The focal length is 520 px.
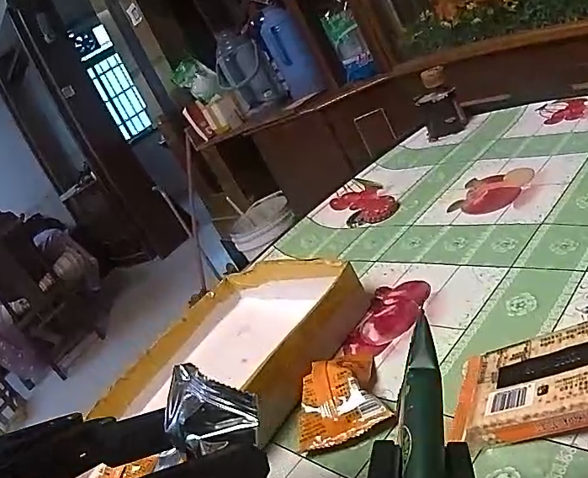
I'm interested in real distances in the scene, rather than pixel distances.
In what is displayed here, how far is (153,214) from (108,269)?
77.3 cm

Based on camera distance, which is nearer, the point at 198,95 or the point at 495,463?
the point at 495,463

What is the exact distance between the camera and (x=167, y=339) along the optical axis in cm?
49.0

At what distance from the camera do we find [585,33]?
3.425ft

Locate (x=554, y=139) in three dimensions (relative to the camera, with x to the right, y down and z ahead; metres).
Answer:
(0.280, -0.119, 0.516)

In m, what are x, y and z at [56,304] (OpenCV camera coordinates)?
(-1.582, 0.358, 3.151)

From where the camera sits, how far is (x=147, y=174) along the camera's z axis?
3982mm

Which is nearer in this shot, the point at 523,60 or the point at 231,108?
the point at 523,60

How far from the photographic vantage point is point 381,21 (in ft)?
4.960

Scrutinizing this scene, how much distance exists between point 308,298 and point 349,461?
0.195m

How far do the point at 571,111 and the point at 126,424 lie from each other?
585 mm

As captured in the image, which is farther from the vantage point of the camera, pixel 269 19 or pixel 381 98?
pixel 269 19

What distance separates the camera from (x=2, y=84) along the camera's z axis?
4384mm

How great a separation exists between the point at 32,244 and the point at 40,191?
1.967m

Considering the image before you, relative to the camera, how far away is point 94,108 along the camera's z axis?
12.303ft

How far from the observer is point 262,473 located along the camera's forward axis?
6.74 inches

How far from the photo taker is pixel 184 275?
3351mm
